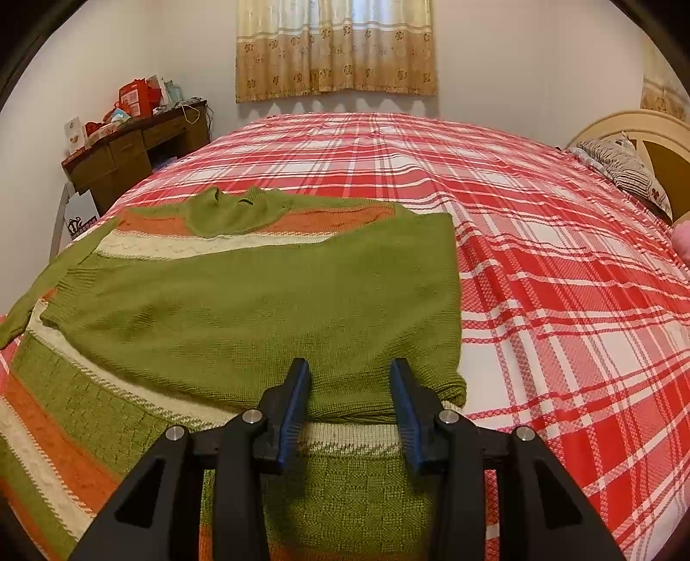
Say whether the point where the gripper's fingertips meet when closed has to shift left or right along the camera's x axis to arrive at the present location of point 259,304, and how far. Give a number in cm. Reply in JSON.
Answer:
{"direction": "left", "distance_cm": 5.4}

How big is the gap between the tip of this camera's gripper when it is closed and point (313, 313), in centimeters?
3.8

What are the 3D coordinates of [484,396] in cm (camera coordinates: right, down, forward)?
(7.1, 5.1, 11.8)

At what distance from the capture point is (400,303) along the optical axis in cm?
14.7

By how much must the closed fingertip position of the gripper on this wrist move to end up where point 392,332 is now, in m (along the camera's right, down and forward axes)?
(0.021, -0.018, 0.003)

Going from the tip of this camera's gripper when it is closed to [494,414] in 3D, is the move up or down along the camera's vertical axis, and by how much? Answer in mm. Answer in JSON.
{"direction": "down", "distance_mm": 23}

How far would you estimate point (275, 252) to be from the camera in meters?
0.189

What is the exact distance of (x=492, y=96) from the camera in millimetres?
1363

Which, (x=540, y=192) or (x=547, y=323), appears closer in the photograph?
(x=547, y=323)

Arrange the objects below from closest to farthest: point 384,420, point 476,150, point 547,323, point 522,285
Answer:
point 384,420 < point 547,323 < point 522,285 < point 476,150

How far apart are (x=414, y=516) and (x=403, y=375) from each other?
0.060 m

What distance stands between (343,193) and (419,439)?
27.0cm

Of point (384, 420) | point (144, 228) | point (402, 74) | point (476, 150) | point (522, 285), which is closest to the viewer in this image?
point (384, 420)

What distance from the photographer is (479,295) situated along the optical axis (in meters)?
0.169

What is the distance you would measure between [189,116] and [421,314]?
2247 mm

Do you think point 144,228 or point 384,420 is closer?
point 384,420

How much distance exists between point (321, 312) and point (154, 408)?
0.110 m

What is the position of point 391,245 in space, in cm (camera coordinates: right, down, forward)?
(3.0, -3.5, 17.9)

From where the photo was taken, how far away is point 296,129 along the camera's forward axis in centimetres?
64.3

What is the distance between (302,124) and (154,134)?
4.306 ft

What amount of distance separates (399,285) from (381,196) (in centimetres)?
16.2

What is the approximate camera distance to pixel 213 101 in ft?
5.099

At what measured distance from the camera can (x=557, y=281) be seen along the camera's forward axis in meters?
0.179

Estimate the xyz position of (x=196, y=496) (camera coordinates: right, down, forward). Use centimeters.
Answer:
(-4.3, 5.7, 5.0)

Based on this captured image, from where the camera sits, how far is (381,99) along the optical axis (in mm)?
1573

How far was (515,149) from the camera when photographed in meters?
0.615

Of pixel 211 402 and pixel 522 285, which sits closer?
pixel 211 402
